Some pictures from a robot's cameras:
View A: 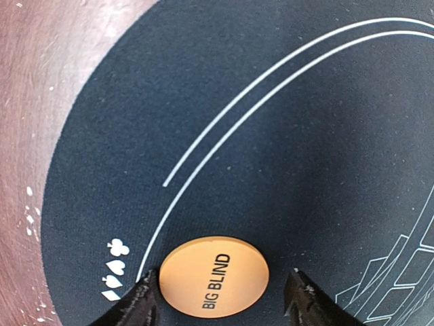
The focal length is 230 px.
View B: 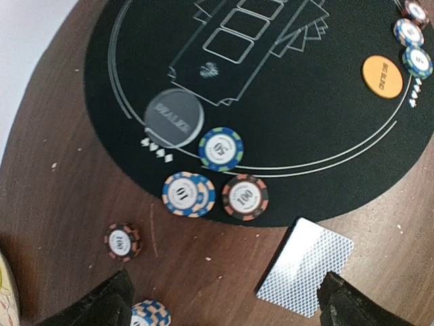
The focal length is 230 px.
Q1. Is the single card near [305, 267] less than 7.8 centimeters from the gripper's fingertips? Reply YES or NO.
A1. NO.

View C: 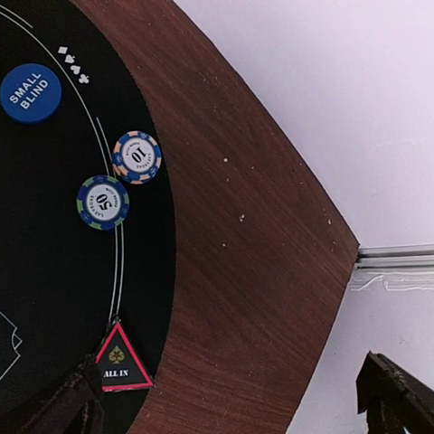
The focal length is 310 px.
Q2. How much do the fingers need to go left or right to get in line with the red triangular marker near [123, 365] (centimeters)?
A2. 7.9 centimeters left.

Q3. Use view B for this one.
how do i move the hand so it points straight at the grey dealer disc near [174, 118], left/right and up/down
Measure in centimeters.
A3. 5.0 centimeters left and 4.4 centimeters up.

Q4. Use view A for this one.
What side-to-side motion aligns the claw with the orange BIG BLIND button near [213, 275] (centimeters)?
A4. 0.5 centimeters left.

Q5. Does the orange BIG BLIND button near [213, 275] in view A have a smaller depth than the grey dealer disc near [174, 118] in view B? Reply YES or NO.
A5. YES.

